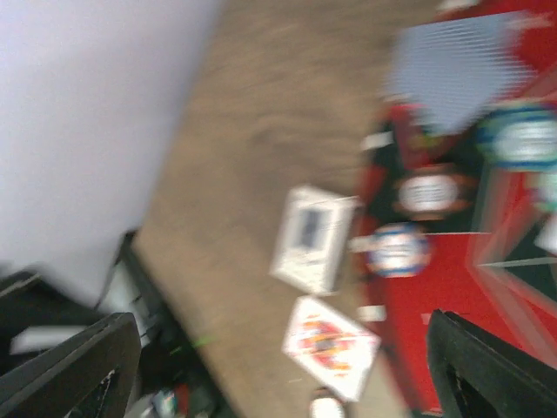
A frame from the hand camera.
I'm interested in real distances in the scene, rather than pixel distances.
line length the point at 129,219 to the point at 53,53: 31 cm
closest to lens, the point at 211,36 or the point at 367,351: The point at 367,351
measured depth of the point at 129,219: 68 cm
